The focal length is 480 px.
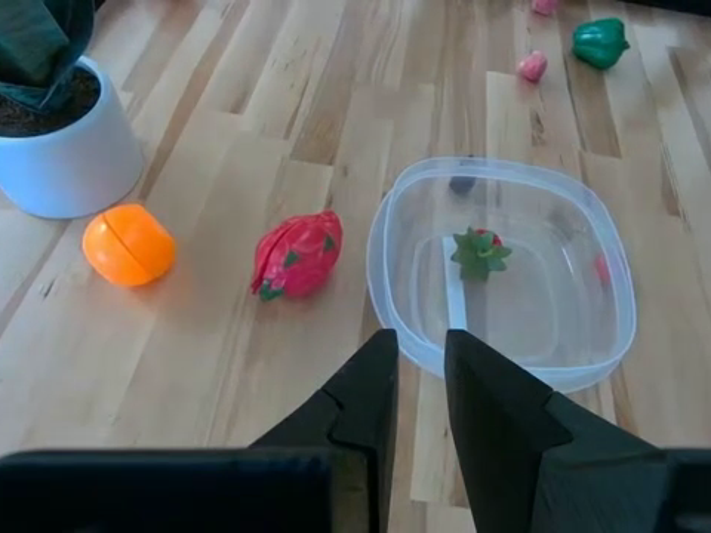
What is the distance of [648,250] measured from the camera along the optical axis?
0.37 metres

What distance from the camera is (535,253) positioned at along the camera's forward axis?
366 millimetres

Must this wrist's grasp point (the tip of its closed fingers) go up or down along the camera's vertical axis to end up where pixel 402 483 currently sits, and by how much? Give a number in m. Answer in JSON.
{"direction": "down", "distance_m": 0.105}

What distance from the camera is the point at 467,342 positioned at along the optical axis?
96mm

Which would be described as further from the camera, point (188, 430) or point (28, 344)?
point (28, 344)

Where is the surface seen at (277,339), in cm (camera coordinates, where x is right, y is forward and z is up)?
(-5.0, 31.9, -4.8)

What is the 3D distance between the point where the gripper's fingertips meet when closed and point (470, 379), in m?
0.03

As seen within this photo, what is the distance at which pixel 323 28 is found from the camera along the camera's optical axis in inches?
20.26

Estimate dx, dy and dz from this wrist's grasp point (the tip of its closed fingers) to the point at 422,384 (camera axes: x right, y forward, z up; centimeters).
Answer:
(2.7, 19.8, -5.6)

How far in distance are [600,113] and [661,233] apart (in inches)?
5.98

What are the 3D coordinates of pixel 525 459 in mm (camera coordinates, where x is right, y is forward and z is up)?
(23, 62, -26)

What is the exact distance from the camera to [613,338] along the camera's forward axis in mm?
330

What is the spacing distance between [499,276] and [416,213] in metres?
0.08

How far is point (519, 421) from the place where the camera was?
6.4cm

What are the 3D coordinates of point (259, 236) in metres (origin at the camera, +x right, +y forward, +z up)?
(-0.070, 0.362, 0.022)

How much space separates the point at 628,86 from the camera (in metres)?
0.50

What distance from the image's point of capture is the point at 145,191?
1.242 feet

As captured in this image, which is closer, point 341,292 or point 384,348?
point 384,348

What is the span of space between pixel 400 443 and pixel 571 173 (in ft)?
0.93

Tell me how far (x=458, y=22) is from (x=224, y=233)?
0.38m

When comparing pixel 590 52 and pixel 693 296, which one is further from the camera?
pixel 590 52

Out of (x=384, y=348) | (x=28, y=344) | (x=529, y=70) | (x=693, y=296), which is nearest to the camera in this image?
(x=384, y=348)

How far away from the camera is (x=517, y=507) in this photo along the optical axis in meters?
0.07

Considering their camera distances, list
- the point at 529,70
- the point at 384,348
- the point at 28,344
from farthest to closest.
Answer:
the point at 529,70 → the point at 28,344 → the point at 384,348

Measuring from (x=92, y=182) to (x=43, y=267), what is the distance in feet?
0.22

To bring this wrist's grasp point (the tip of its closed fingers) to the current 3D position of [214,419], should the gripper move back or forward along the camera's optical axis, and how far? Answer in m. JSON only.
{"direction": "forward", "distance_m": 0.182}

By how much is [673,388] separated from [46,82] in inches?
17.63
